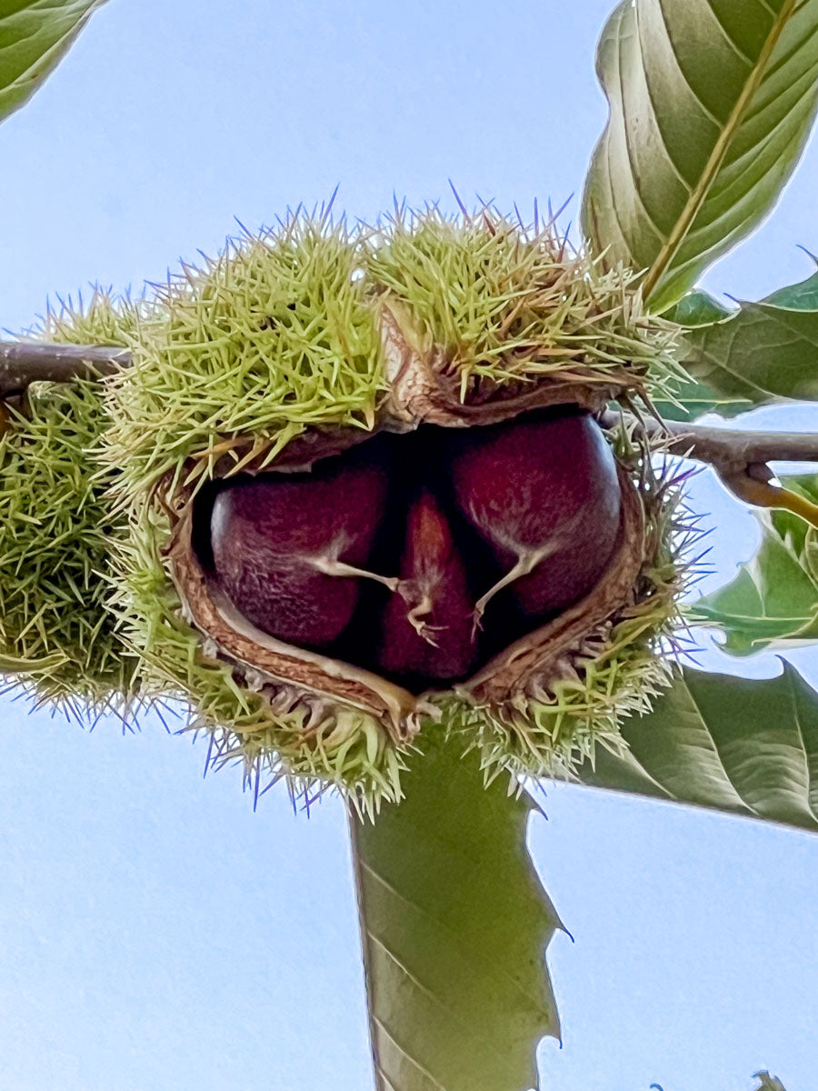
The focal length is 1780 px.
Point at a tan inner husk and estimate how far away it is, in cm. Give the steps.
Position in the image: (361, 681)
Endpoints: (194, 625), (643, 514)
Apparent size = √((643 − 194)² + (625 − 514)²) = 463 px
Real size ≈ 6.5 cm
Distance = focal length × real size / apparent size = 1780 × 6.5 / 463 = 25.0 cm
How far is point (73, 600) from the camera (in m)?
0.287
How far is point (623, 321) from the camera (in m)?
0.247
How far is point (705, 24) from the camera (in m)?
0.267
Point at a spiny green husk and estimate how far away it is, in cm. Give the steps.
Position in the image: (329, 372)
Endpoints: (307, 791), (391, 224)
Apparent size = √((391 − 307)² + (791 − 224)²) = 573 px
Real size ≈ 7.9 cm
Distance = focal length × real size / apparent size = 1780 × 7.9 / 573 = 24.5 cm
